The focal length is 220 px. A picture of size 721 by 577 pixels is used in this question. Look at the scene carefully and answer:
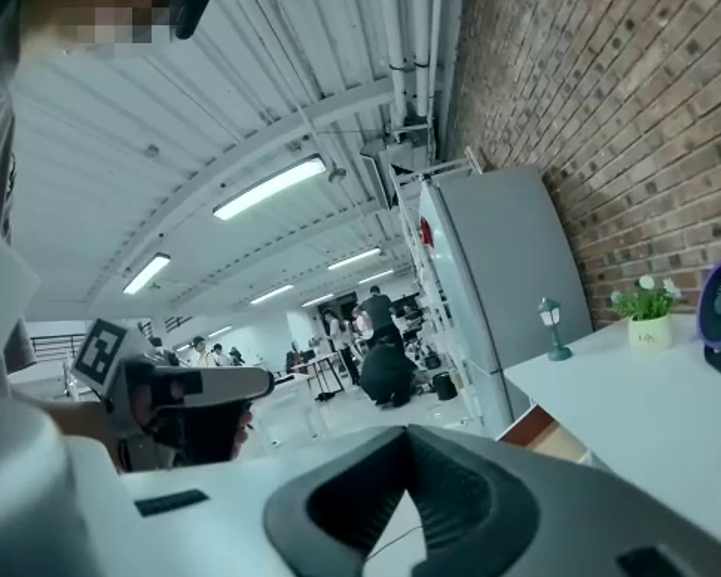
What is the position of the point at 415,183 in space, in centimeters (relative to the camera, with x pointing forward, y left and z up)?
(150.4, -36.7, 75.1)

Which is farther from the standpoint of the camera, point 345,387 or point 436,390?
point 345,387

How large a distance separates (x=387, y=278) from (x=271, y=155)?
261.9cm

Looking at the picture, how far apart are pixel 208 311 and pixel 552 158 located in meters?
5.581

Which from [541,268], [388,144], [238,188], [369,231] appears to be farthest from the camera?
[369,231]

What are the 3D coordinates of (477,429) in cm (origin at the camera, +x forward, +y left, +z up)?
(130.1, -83.6, -103.1)

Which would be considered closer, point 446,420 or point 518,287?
point 518,287

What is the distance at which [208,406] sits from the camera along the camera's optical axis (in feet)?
0.534

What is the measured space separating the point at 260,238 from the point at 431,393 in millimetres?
3509

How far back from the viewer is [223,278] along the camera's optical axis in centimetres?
416.3

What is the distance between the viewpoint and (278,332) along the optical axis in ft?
13.833

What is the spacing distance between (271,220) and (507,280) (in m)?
3.328

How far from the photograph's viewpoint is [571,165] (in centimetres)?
61.6

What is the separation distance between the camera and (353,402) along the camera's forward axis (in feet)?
10.469

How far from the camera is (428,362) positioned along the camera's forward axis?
3.382 m

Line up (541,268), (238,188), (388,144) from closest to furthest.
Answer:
1. (541,268)
2. (388,144)
3. (238,188)

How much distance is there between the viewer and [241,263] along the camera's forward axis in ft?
13.455

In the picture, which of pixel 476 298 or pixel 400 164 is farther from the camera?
pixel 400 164

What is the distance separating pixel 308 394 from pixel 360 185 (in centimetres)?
269.5

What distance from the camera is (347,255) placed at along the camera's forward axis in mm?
4056

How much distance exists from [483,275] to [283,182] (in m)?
1.961

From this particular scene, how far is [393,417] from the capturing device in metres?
2.168

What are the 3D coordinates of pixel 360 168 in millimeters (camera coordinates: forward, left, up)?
(2732, 36, 1511)
